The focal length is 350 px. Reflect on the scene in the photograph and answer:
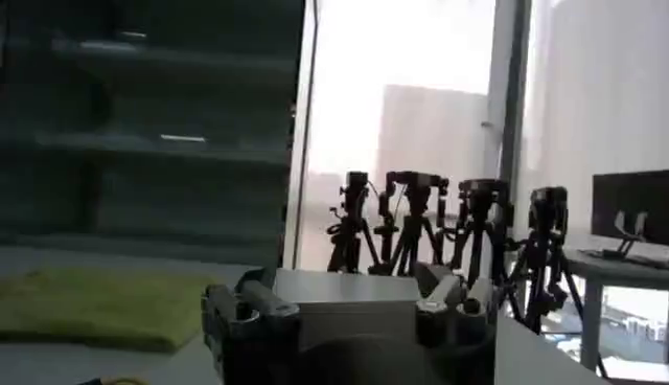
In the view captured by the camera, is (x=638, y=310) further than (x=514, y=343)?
Yes

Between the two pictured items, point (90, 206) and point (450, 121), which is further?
point (450, 121)

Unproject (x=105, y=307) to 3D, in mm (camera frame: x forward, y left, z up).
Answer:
(455, 310, -143)

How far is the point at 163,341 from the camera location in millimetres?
362

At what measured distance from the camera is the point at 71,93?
136.7 cm

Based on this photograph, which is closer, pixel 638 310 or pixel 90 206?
pixel 90 206

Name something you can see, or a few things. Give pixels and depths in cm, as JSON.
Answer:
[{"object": "shirt", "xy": [100, 307], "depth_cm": 45.5}]

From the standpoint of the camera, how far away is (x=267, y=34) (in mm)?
1616

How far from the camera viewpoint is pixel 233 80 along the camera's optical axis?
1427mm

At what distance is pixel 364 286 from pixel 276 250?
0.704m

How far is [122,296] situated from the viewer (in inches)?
19.75

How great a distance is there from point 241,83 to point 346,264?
864mm

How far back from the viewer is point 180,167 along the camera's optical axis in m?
1.559

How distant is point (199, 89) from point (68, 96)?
1.623 ft

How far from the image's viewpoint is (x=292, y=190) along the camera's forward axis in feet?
3.795

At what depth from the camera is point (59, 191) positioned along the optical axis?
137.1cm

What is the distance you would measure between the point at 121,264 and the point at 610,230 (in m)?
2.032

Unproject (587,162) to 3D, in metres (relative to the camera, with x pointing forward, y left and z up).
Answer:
(1.861, -1.354, 0.198)
